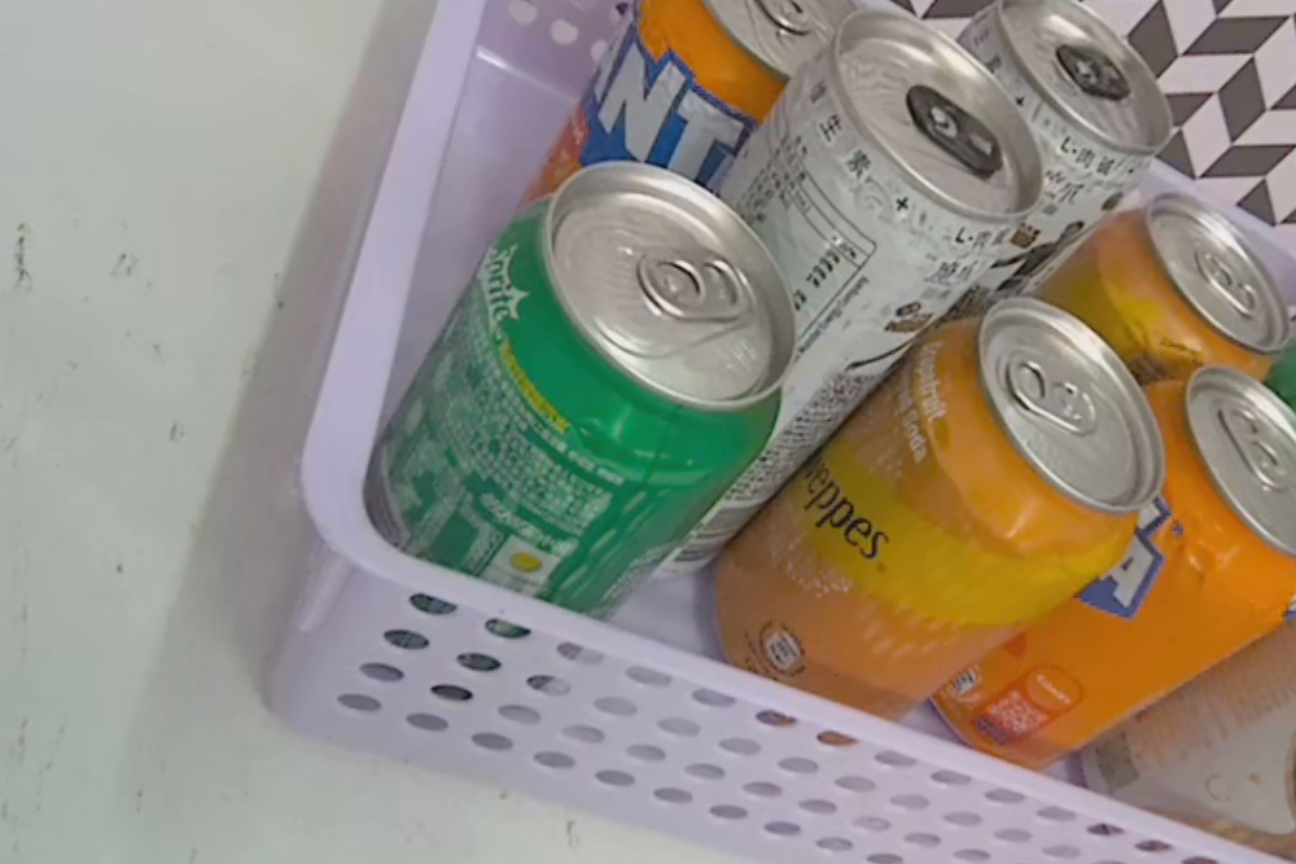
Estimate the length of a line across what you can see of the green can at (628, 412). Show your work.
Physical span ≈ 6.6 cm
Edges: (453, 310), (737, 477)
Span in pixels = sqrt((737 - 453)^2 + (477 - 310)^2) = 329 px
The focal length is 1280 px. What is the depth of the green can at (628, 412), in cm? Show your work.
Depth = focal length * physical span / span in pixels = 1280 * 6.6 / 329 = 25.7 cm
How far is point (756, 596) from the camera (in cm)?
34.4
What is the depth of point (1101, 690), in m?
0.35
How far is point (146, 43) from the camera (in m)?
0.36
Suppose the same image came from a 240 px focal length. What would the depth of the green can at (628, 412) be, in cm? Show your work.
Depth = focal length * physical span / span in pixels = 240 * 6.6 / 329 = 4.8 cm
